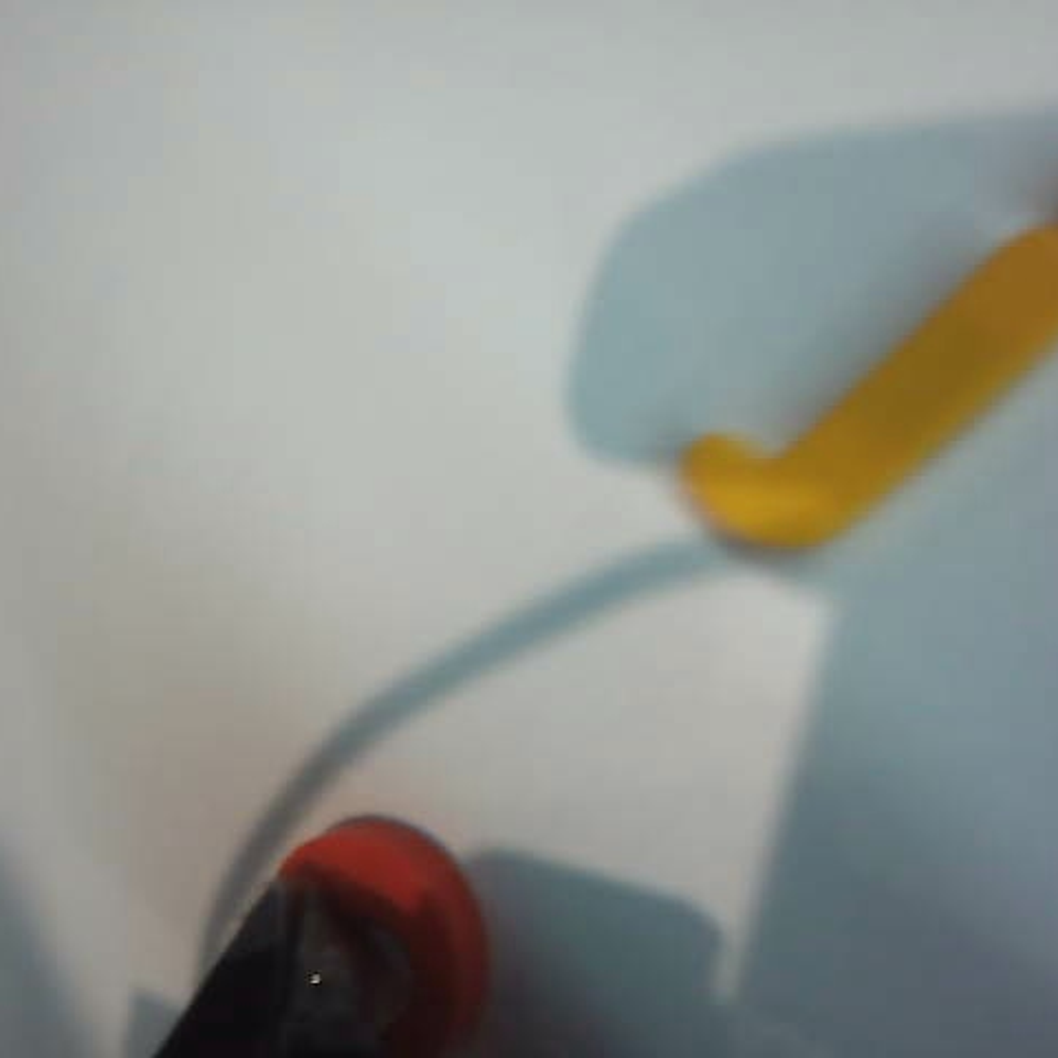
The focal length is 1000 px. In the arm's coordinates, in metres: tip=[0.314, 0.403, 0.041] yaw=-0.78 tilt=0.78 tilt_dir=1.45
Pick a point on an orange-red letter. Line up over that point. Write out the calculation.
Orange-red letter: at (408, 913)
Spot straight below the gripper: (308, 909)
Gap right in the picture: about 0.012 m
Gap up in the picture: about 0.002 m
Picture right, in the arm's axes = (cos(yaw), sin(yaw)) = (cos(-0.78), sin(-0.78)) = (0.711, -0.703)
Picture up, in the arm's axes = (-sin(yaw), cos(yaw)) = (0.703, 0.711)
Move = gap right * picture right + gap up * picture up = 0.012 * (0.711, -0.703) + 0.002 * (0.703, 0.711) = (0.010, -0.007) m
Target = tip + move = (0.314, 0.403) + (0.010, -0.007) = (0.324, 0.396) m
Length of the move = sqrt(0.010^2 + (-0.007)^2) = 0.012 m
Lined up already (within 0.02 m)? 0.012 < 0.02, so yes
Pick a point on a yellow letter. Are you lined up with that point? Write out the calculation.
Yellow letter: at (893, 422)
Spot straight below the gripper: (308, 909)
Gap right in the picture: about 0.051 m
Gap up in the picture: about 0.045 m
Picture right, in the arm's axes = (cos(yaw), sin(yaw)) = (cos(-0.78), sin(-0.78)) = (0.711, -0.703)
Picture up, in the arm's axes = (-sin(yaw), cos(yaw)) = (0.703, 0.711)
Move = gap right * picture right + gap up * picture up = 0.051 * (0.711, -0.703) + 0.045 * (0.703, 0.711) = (0.068, -0.004) m
Target = tip + move = (0.314, 0.403) + (0.068, -0.004) = (0.382, 0.399) m
Length of the move = sqrt(0.068^2 + (-0.004)^2) = 0.068 m
Lined up (within 0.02 m)? 0.068 >= 0.02, so no
